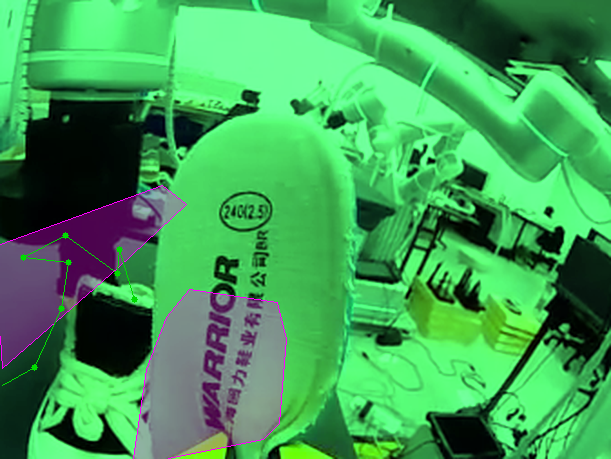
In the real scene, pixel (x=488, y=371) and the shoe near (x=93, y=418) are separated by 97.2 inches, point to point.
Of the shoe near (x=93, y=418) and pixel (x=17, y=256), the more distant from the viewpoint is pixel (x=17, y=256).
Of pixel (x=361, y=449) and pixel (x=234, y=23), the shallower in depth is pixel (x=361, y=449).
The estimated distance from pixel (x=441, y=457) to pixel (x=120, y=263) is 37.9 inches.
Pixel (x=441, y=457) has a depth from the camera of 35.2 inches.
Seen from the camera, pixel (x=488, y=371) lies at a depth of 84.4 inches.
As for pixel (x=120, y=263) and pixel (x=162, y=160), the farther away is pixel (x=162, y=160).
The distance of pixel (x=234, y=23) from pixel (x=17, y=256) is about 188.3 inches.
